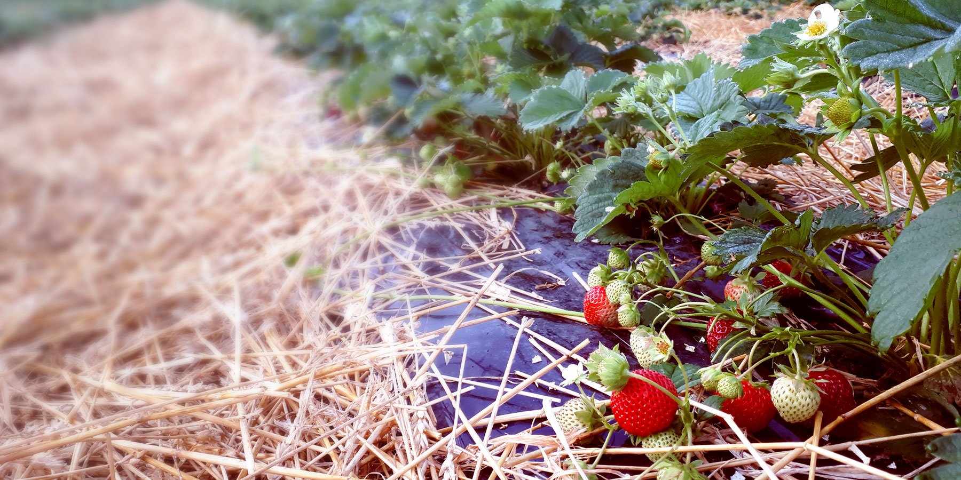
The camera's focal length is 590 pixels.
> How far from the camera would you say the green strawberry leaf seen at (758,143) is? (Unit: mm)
322
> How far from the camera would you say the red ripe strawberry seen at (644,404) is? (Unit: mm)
293
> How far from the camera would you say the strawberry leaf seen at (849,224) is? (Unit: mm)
299
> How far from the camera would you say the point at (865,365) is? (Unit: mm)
329
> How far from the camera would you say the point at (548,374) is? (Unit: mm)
382
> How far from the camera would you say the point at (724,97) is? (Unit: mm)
351
